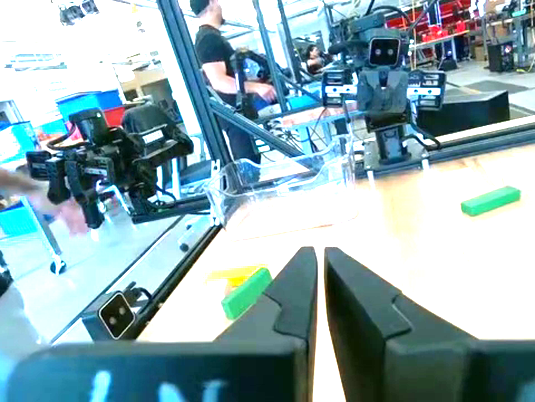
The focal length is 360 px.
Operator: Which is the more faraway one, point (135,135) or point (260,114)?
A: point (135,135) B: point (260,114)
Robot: B: point (260,114)
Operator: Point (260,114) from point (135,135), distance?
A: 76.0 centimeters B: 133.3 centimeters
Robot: B: 133.3 centimeters
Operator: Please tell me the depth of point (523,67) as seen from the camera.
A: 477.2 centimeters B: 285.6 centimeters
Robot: A: 477.2 centimeters
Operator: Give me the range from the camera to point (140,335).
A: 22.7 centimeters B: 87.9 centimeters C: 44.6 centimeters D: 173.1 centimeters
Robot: C: 44.6 centimeters
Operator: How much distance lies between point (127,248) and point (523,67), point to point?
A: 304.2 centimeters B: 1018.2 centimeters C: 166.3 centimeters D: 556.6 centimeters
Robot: D: 556.6 centimeters
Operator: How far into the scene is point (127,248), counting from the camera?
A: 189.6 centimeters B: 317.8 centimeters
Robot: B: 317.8 centimeters
